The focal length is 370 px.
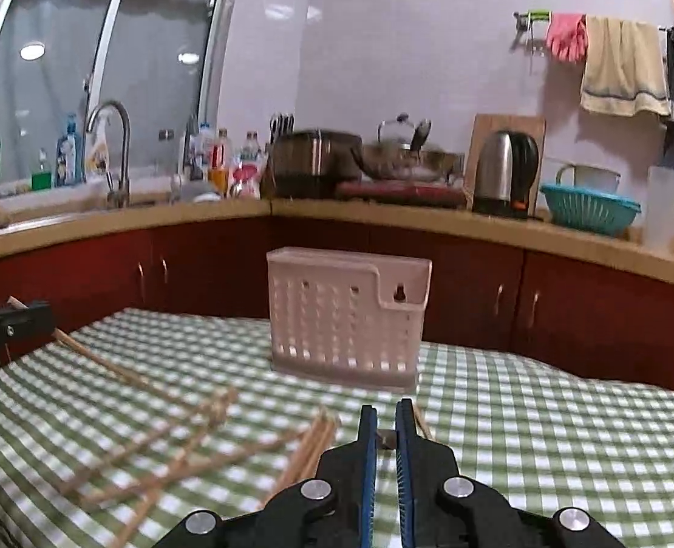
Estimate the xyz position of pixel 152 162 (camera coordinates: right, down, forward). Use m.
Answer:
(-0.812, -0.503, 1.438)

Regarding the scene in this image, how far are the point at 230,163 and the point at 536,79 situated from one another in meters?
1.132

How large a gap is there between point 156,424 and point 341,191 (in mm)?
847

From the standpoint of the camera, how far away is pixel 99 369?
435 millimetres

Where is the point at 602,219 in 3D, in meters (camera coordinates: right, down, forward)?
(0.646, -0.159, 0.750)

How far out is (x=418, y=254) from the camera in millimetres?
786

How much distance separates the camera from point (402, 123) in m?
0.955

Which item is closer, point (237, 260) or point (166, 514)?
point (166, 514)

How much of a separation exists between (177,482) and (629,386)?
57.7cm

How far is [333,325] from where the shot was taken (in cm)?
41.5

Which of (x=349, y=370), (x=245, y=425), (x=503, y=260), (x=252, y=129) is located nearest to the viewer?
(x=245, y=425)

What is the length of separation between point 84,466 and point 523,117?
136.6 centimetres

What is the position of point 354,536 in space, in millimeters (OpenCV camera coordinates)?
(2, 51, 60)

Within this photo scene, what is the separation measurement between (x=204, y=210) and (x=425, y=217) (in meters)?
0.547

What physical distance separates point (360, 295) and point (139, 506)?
29.7 cm

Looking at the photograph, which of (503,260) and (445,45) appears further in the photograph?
(445,45)

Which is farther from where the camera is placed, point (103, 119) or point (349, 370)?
point (103, 119)

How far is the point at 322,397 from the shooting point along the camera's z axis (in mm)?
403

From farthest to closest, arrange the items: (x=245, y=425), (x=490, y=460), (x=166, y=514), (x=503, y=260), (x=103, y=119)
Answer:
1. (x=103, y=119)
2. (x=503, y=260)
3. (x=245, y=425)
4. (x=490, y=460)
5. (x=166, y=514)

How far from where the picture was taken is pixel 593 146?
93.2 cm

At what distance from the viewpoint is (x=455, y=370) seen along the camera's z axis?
46.8 centimetres

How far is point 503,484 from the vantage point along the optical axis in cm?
25.3

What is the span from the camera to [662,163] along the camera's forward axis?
29.34 inches
